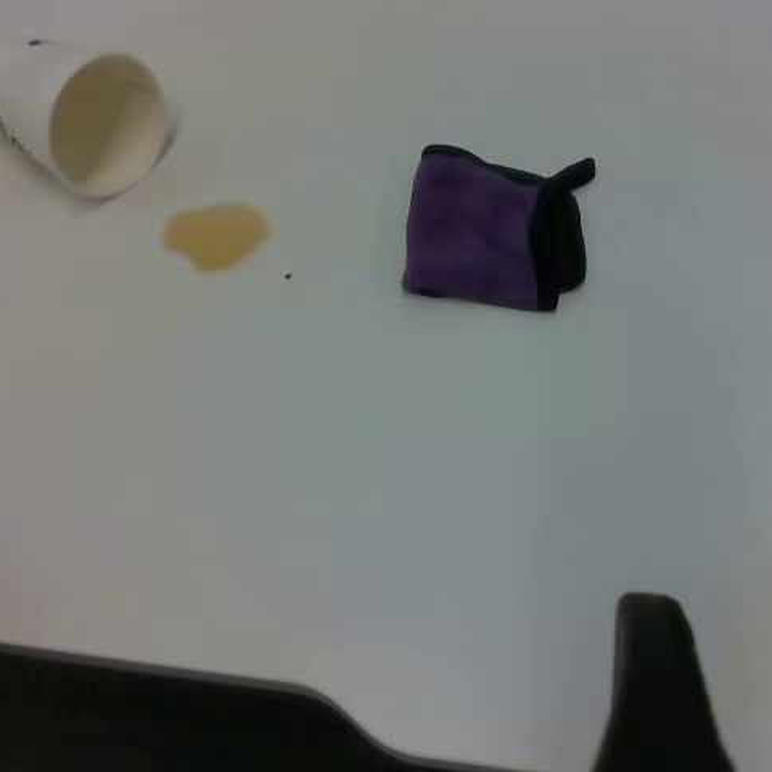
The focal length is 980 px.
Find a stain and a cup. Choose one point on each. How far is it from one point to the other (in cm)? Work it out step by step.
Stain: pixel (219, 234), depth ≈ 61.6 cm
Cup: pixel (87, 111), depth ≈ 61.6 cm
Gap across the image ≈ 11.1 cm
Depth gap = 61.6 - 61.6 = 0.0 cm
Distance = sqrt(gap across the image^2 + depth gap^2) = sqrt(11.1^2 + 0.0^2) = 11.1 cm
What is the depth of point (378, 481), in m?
0.53
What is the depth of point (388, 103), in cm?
68.2
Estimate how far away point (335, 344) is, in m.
0.57
